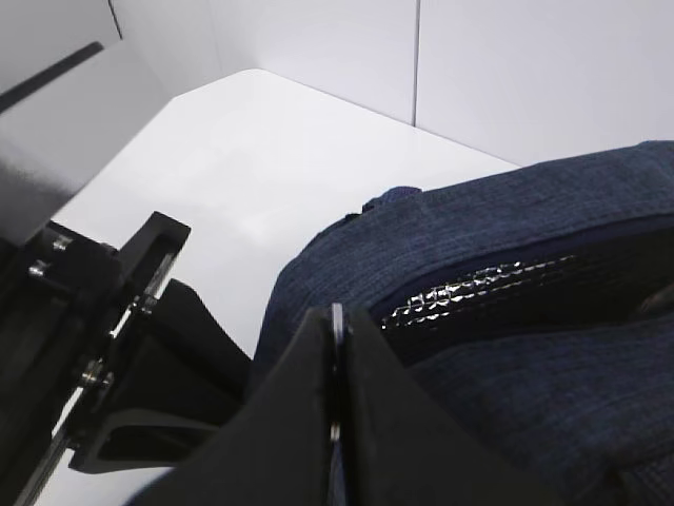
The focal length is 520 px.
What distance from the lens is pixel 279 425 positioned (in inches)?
2.89

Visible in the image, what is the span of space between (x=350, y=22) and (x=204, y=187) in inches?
11.37

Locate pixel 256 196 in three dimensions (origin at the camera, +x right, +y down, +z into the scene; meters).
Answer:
(-0.090, -0.041, 0.558)

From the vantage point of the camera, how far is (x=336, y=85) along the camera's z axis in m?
0.76

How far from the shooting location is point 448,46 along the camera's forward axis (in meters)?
0.58

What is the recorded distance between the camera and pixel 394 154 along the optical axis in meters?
0.63

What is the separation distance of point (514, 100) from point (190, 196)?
0.36 metres

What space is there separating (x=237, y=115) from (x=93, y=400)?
583 millimetres

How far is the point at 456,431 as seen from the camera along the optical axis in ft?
0.24

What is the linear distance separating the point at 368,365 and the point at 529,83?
0.52 m

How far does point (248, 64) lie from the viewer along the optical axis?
88.9cm

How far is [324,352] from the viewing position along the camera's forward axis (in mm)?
96

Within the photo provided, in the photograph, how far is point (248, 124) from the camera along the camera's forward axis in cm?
69.5

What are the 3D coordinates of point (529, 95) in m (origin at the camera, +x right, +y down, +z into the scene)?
(0.198, -0.145, 0.544)

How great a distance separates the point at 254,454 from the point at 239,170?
0.56 m

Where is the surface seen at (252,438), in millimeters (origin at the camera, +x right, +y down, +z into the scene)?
(-12, 28, 70)

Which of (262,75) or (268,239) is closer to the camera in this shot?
(268,239)

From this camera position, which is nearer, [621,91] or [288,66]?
[621,91]

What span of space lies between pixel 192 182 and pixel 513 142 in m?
0.37

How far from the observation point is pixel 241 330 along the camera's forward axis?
1.315ft
